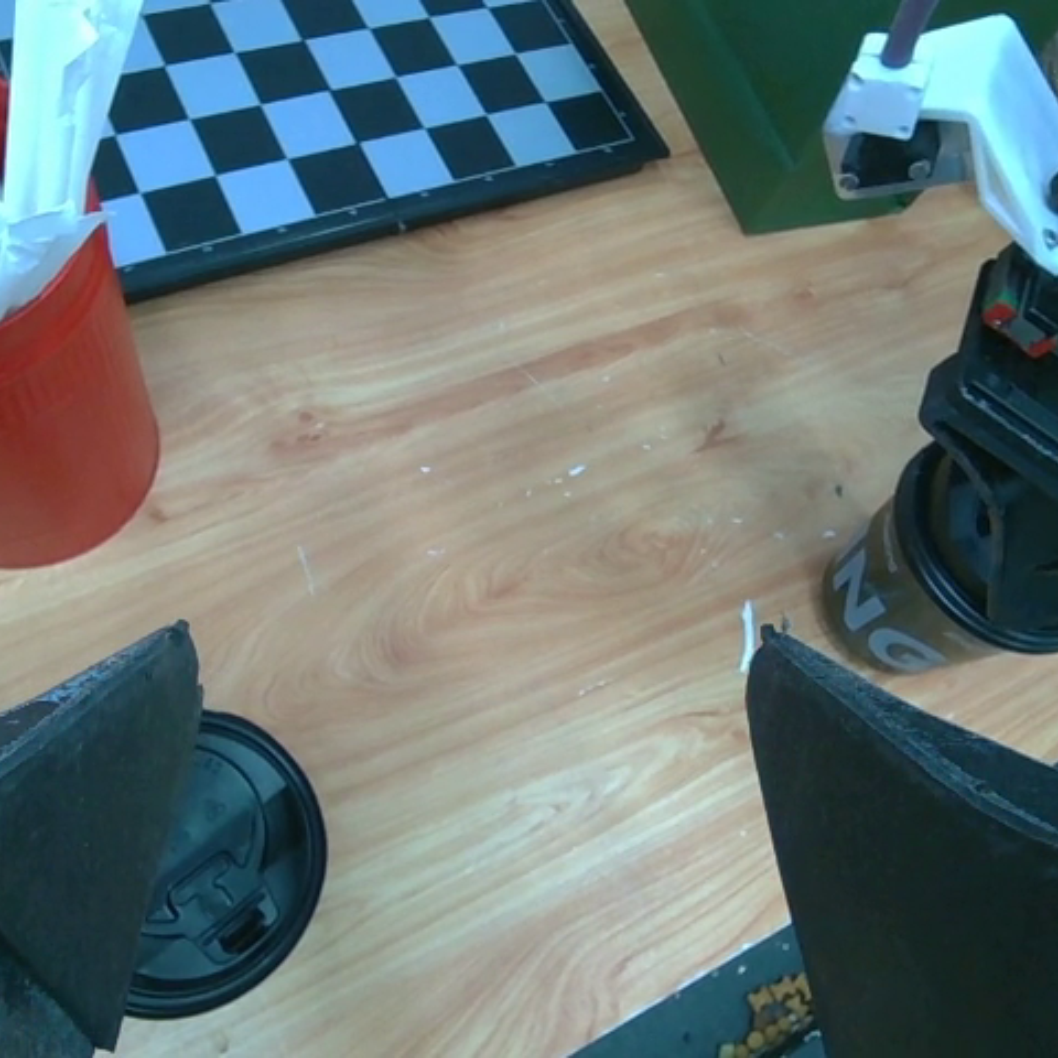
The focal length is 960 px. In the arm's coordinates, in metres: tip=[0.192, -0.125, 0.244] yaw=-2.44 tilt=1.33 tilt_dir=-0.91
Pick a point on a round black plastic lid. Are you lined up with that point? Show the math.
Round black plastic lid: at (247, 847)
Going straight down, the gripper lands at: (374, 841)
Error right in the picture: about -0.043 m
Error up in the picture: about -0.011 m
Picture right, in the arm's axes = (cos(yaw), sin(yaw)) = (cos(-2.44), sin(-2.44)) = (-0.764, -0.645)
Picture up, in the arm's axes = (-sin(yaw), cos(yaw)) = (0.645, -0.764)
Move = error right * picture right + error up * picture up = -0.043 * (-0.764, -0.645) + (-0.011) * (0.645, -0.764) = (0.026, 0.036) m
New position = tip + move = (0.192, -0.125) + (0.026, 0.036) = (0.218, -0.089) m
Distance to move = sqrt(0.026^2 + 0.036^2) = 0.044 m
Lined up (within 0.02 m)? 0.044 >= 0.02, so no
